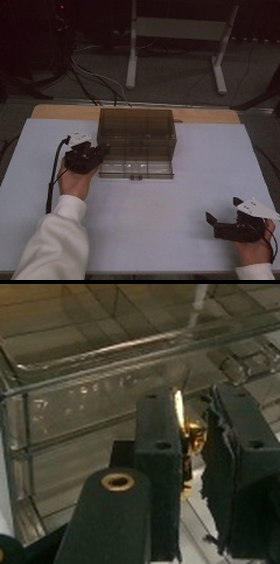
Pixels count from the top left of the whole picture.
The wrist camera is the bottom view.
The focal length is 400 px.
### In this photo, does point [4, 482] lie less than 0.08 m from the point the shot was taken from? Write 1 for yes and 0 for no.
0

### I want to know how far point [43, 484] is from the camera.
around 172 mm

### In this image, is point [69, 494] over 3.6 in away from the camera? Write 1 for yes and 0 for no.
1

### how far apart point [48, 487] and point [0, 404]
around 60 mm

